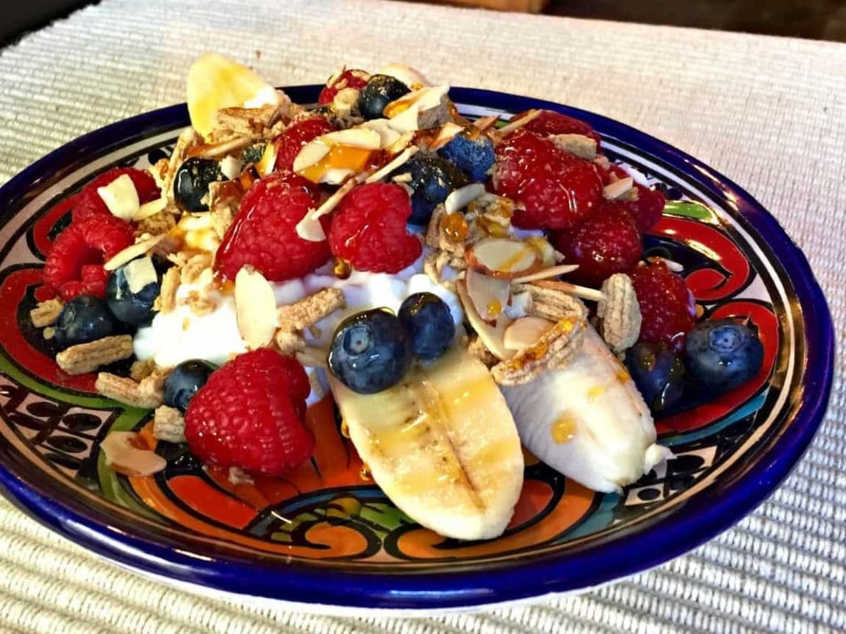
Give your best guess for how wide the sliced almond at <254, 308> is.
8 mm.

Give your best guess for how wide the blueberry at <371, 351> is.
15 mm.

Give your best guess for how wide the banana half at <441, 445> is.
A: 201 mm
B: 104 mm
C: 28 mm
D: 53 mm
C

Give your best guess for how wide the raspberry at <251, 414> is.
22 mm.

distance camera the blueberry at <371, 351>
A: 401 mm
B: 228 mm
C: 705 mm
B

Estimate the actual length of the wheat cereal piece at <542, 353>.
19 mm.

